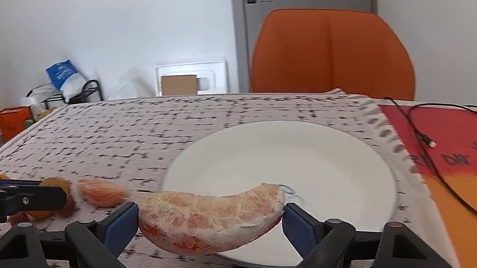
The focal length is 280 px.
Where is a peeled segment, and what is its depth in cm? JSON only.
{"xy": [179, 222], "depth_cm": 11.8}
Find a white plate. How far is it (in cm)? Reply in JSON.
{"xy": [336, 176], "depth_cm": 25.6}
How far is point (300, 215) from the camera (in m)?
0.11
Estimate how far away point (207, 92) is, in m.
1.76
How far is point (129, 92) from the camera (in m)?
1.70
